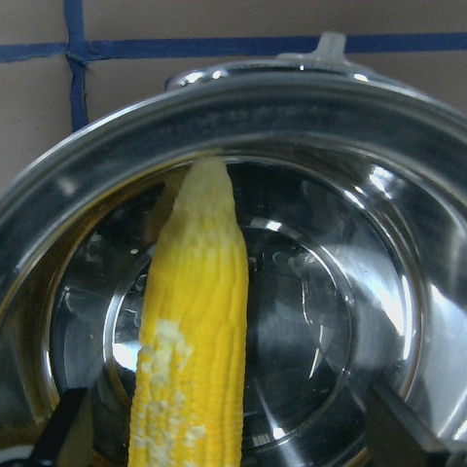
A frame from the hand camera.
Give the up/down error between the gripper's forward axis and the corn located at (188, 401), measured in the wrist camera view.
To bring the jaws onto the corn located at (188, 401) vertically in the wrist view, the gripper should travel 16 mm down.
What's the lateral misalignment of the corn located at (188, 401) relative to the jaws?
With respect to the gripper tips, the lateral displacement of the corn located at (188, 401) is 13 mm to the left.
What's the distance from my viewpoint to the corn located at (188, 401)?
Seen from the camera, the corn located at (188, 401) lies at a depth of 191 mm.
